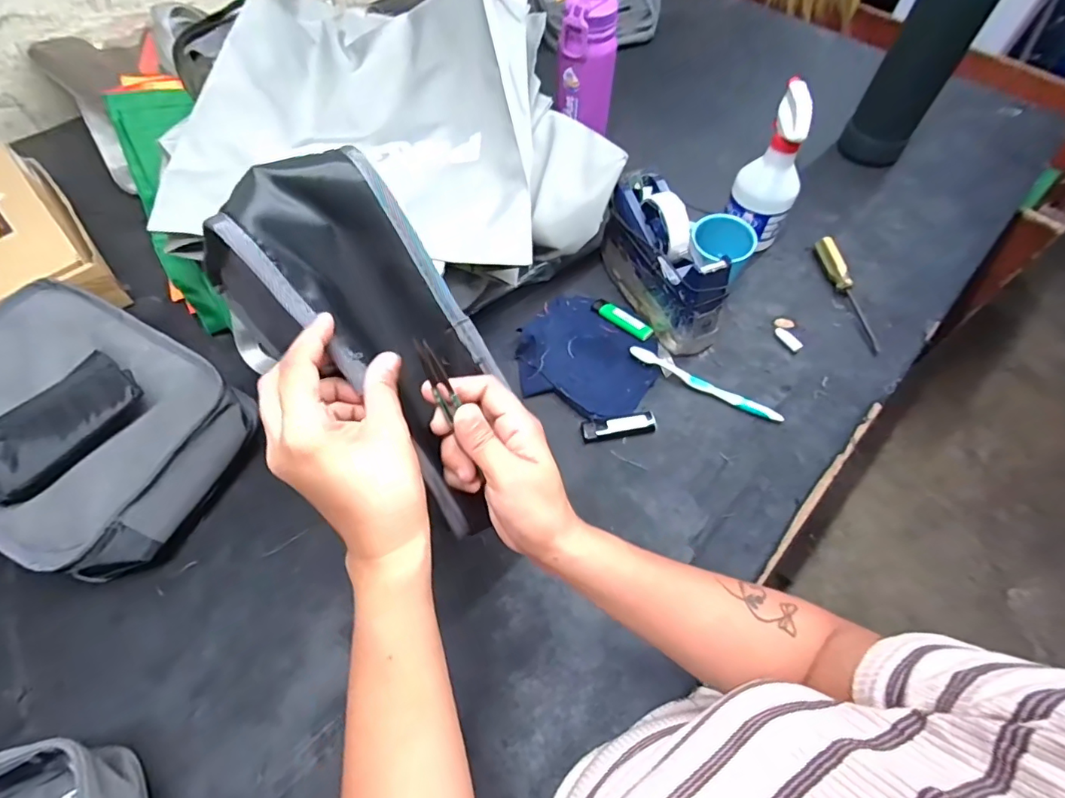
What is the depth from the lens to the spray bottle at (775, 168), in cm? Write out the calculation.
Opposite edges: (805, 82), (736, 216)
Real size parallel to the image plane ≈ 19.0 cm
Size in pixels = √((805 - 736)² + (216 - 82)²) = 151 px
Focal length ≈ 510 px
Distance = focal length × real size / size in pixels = 510 × 19.0 / 151 = 64.2 cm
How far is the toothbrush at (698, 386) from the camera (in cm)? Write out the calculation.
Opposite edges: (629, 349), (780, 422)
Real size parallel to the image plane ≈ 19.1 cm
Size in pixels = √((780 - 629)² + (422 - 349)²) = 168 px
Distance = focal length × real size / size in pixels = 510 × 19.1 / 168 = 58.0 cm
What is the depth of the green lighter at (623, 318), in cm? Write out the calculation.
Opposite edges: (594, 302), (651, 337)
Real size parallel to the image plane ≈ 8.3 cm
Size in pixels = √((651 - 594)² + (337 - 302)²) = 67 px
Distance = focal length × real size / size in pixels = 510 × 8.3 / 67 = 63.2 cm
